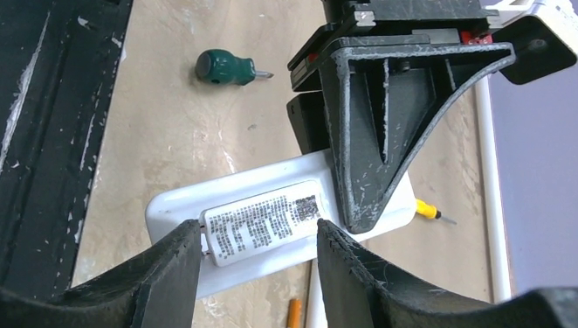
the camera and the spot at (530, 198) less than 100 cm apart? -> yes
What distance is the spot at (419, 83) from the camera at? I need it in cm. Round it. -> approximately 19 cm
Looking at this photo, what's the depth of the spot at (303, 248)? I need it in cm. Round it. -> approximately 17 cm
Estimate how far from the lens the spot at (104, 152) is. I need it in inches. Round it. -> approximately 12 in
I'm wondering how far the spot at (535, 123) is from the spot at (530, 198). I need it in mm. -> approximately 143 mm
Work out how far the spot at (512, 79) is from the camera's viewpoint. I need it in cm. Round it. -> approximately 24 cm
